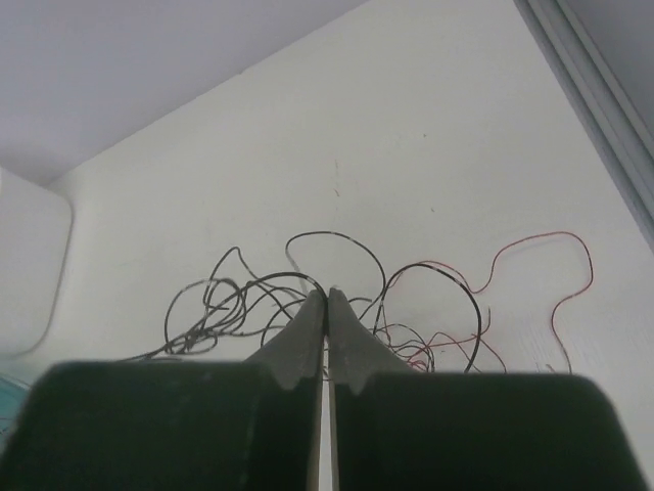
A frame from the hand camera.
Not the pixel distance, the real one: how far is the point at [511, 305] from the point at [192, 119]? That's roughly 625 mm.
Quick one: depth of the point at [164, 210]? Approximately 698 mm.
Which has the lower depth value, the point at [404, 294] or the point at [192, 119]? Should be the point at [404, 294].
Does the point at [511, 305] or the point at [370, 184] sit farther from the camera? It's the point at [370, 184].
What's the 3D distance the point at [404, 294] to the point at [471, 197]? Best guess: 149 mm.
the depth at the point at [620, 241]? The camera is 432 mm from the point at [620, 241].
